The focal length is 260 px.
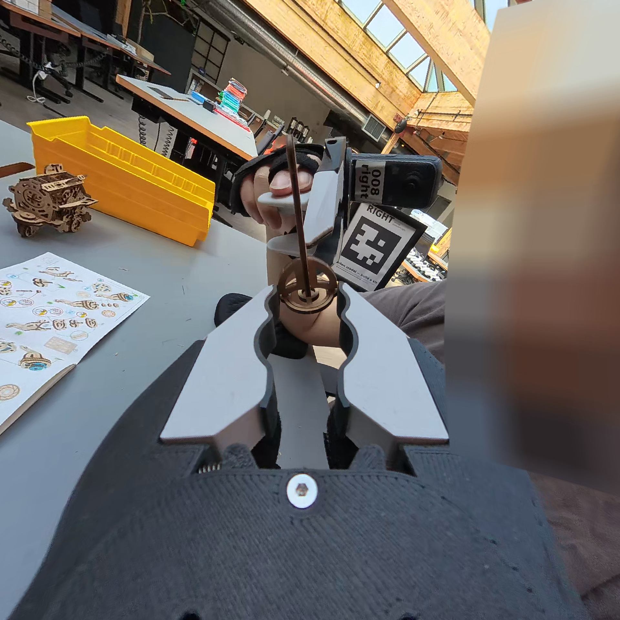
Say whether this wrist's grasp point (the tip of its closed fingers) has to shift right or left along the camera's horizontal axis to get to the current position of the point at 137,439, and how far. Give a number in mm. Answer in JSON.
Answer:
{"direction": "left", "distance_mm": 41}

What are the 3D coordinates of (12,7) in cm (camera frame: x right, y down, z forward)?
(-210.8, -214.0, 184.3)

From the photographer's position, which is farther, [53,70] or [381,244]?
[53,70]

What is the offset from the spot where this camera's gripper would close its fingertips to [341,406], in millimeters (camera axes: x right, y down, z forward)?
(9, 41, -81)

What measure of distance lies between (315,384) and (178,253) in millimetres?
388

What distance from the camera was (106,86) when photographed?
4.527 metres

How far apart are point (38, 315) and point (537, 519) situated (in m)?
0.423

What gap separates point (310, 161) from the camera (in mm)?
217

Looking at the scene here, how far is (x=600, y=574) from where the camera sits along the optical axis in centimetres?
19.8

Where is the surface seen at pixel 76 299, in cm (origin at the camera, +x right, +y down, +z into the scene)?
(-29.8, -1.3, 33.2)

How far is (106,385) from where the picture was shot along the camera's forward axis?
0.917ft

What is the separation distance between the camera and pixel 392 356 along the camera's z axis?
86mm

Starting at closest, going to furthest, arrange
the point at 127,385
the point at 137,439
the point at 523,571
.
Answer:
the point at 523,571 < the point at 137,439 < the point at 127,385

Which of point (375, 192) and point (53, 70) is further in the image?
point (53, 70)

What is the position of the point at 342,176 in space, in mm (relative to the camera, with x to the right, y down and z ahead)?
(25, -102, 199)

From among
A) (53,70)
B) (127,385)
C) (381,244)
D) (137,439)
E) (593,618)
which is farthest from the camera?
(53,70)

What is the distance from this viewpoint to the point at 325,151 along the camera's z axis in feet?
0.646

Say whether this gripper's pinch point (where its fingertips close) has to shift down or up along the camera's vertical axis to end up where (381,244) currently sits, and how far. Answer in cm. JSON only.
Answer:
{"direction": "up", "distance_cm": 20.9}

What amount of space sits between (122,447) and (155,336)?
1.119 ft

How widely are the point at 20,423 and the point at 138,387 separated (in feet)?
0.297

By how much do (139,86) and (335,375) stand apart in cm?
180.0

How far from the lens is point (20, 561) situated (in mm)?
172

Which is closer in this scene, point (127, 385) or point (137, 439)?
point (137, 439)

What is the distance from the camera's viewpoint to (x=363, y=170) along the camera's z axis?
0.834ft

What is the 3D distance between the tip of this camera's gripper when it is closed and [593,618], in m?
0.320

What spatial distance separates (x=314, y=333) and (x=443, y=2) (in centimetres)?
502.6

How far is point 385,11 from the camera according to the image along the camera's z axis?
4949mm
